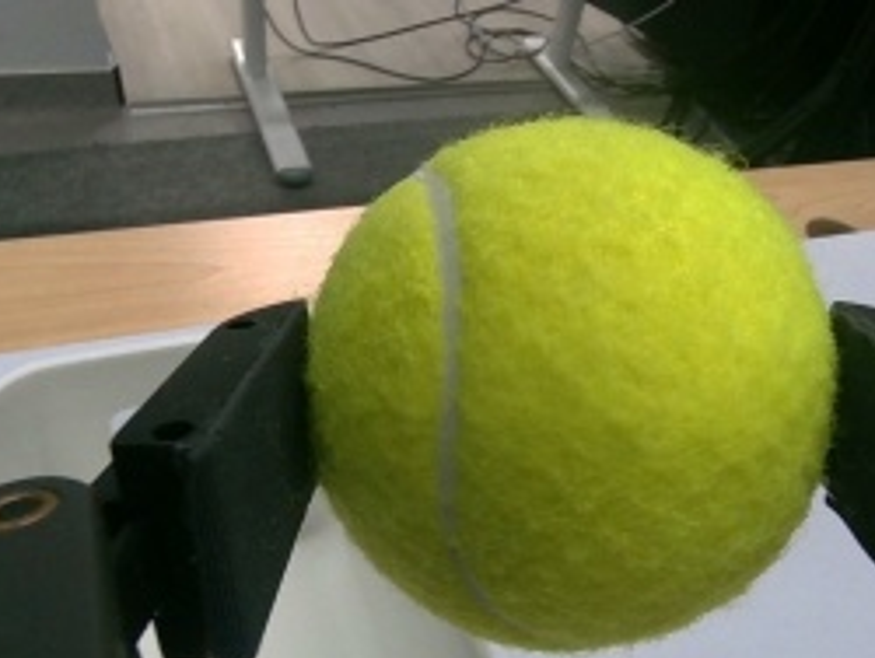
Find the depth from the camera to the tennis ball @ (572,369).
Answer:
7.9 cm or so.
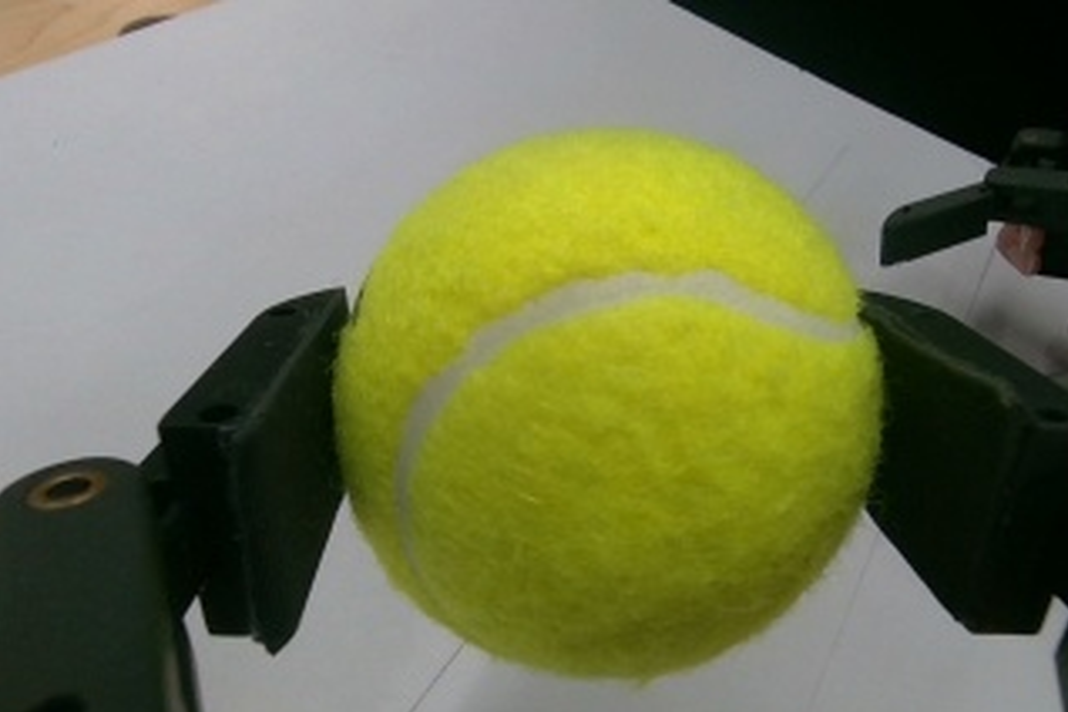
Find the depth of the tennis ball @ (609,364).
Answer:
7.5 cm or so.
